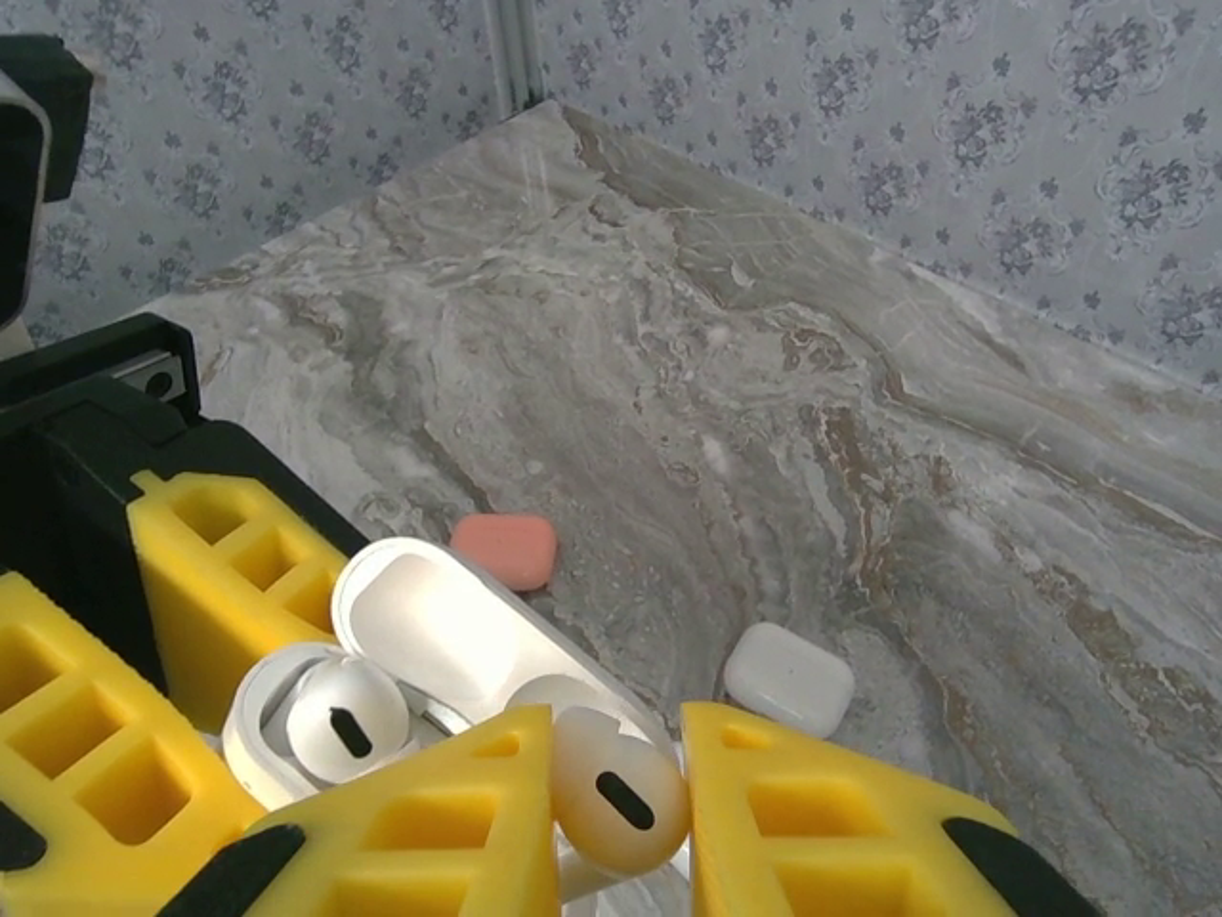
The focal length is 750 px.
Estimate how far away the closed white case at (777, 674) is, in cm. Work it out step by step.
Real span: about 5.8 cm
Opposite edges: (733, 652), (846, 708)
Span in the image = sqrt((846 - 733)^2 + (708 - 652)^2) = 126 px
Depth = focal length * real span / span in the image = 750 * 5.8 / 126 = 34.5 cm
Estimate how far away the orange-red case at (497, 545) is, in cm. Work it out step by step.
Real span: about 6.1 cm
Opposite edges: (451, 534), (555, 560)
Span in the image = sqrt((555 - 451)^2 + (560 - 534)^2) = 107 px
Depth = focal length * real span / span in the image = 750 * 6.1 / 107 = 42.8 cm
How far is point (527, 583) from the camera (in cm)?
40.7
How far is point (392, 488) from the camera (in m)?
0.468
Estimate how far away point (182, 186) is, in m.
0.634
